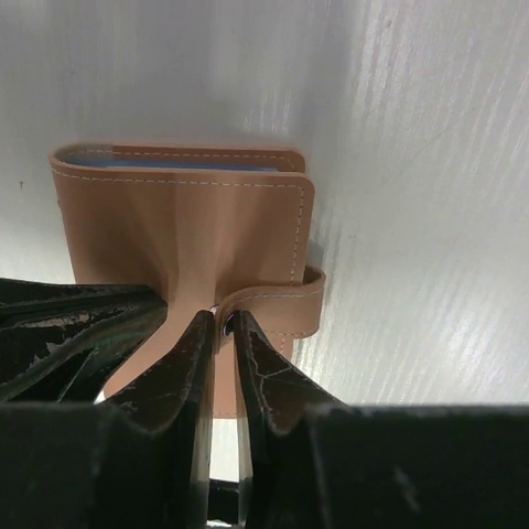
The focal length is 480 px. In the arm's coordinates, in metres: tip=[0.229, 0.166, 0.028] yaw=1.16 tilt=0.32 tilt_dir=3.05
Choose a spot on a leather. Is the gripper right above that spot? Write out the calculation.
Leather: at (193, 231)
Where the gripper would land: (225, 306)
Error right in the image ≈ -0.009 m
Error up in the image ≈ 0.026 m
Image right, in the arm's axes = (cos(yaw), sin(yaw)) = (cos(1.16), sin(1.16)) = (0.399, 0.917)
Image up, in the arm's axes = (-sin(yaw), cos(yaw)) = (-0.917, 0.399)
Move = error right × image right + error up × image up = -0.009 × (0.399, 0.917) + 0.026 × (-0.917, 0.399) = (-0.027, 0.002) m
New position = tip + move = (0.229, 0.166) + (-0.027, 0.002) = (0.202, 0.168) m
Distance to move = √((-0.027)² + 0.002²) = 0.027 m
Lined up (within 0.02 m)? 0.027 ≥ 0.02, so no
